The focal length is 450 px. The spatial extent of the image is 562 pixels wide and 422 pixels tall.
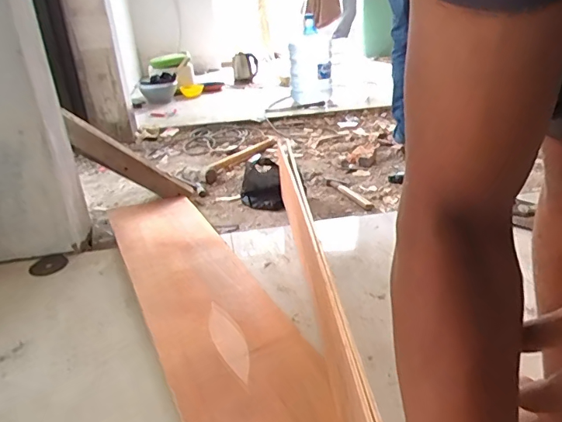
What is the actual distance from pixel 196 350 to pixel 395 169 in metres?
1.077

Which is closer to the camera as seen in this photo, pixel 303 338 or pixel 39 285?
pixel 303 338

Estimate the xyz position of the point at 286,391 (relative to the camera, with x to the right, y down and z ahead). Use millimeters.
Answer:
(8, 286, 708)

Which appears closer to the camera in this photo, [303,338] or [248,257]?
[303,338]

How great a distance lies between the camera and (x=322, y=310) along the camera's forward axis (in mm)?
877

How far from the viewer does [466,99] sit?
9.30 inches

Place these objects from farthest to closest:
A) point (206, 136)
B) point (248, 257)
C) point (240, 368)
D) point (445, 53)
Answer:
point (206, 136) → point (248, 257) → point (240, 368) → point (445, 53)

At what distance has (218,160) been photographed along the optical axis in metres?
1.834

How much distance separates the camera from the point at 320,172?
1.672 meters

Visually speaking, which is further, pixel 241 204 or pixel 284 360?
pixel 241 204

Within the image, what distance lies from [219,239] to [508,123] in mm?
989

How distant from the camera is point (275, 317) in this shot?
88.6 cm

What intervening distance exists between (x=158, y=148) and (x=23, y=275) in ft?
3.783

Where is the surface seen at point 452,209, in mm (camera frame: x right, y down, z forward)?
(101, -1, 261)

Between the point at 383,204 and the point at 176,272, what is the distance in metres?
0.694

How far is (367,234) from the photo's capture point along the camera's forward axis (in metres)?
1.163

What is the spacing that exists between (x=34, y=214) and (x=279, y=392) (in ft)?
2.781

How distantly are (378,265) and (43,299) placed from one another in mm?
746

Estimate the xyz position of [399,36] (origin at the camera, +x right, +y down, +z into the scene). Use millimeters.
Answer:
(501, -738, 1891)

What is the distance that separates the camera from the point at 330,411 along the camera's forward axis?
2.160 feet

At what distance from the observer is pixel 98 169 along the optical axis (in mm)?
1832

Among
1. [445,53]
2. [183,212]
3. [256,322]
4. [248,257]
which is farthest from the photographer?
[183,212]

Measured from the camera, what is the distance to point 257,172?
142.7 cm
